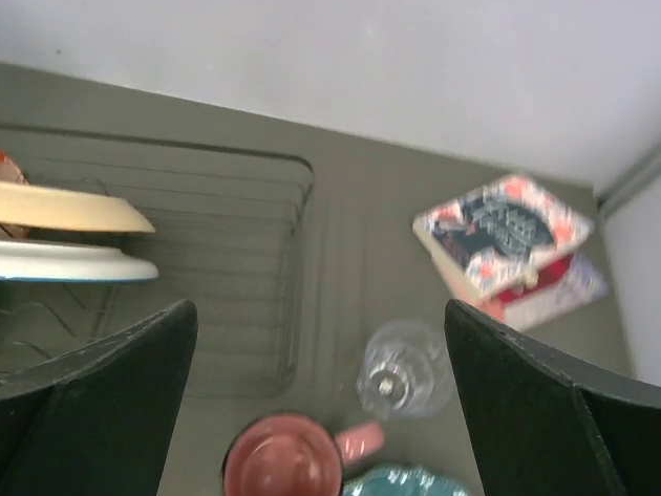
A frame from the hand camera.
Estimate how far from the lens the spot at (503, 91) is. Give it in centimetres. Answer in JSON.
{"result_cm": 53.5}

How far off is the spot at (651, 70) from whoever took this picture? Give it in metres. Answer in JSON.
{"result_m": 0.479}

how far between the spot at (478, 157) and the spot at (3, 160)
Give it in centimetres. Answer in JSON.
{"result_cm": 61.7}

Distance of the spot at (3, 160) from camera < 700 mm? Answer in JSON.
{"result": true}

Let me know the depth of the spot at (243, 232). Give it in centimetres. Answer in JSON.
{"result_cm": 51.9}

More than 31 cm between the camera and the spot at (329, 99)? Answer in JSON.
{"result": true}

